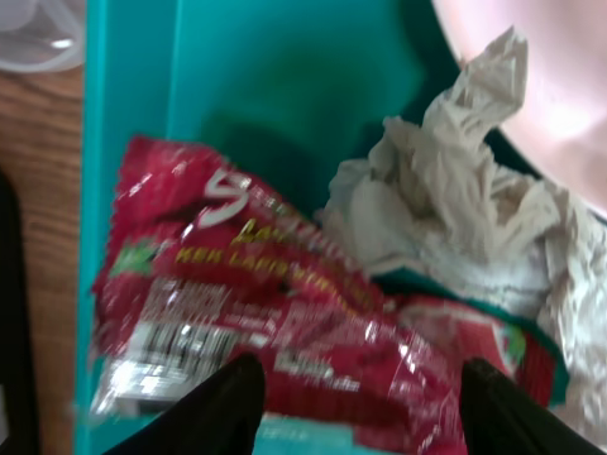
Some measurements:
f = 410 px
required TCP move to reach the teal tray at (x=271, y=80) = left by 25 mm; up by 59 mm; forward by 51 mm
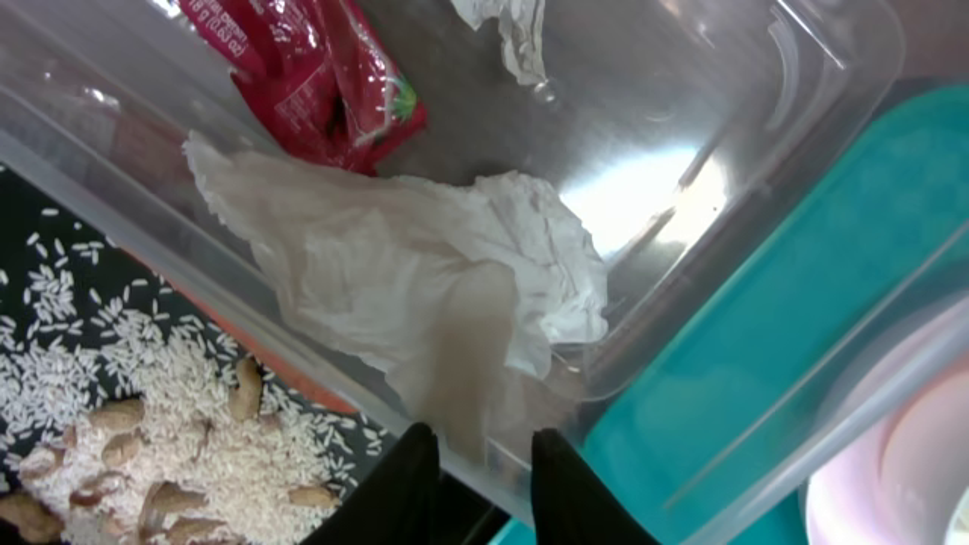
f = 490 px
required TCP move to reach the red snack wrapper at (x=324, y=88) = left by 53 mm; up by 56 mm; forward by 103 mm
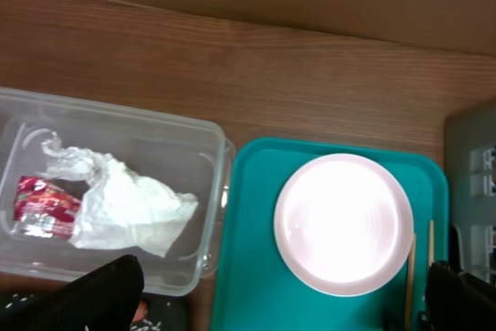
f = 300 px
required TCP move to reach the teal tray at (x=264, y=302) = left by 27 mm; down by 262 mm; forward by 204 mm
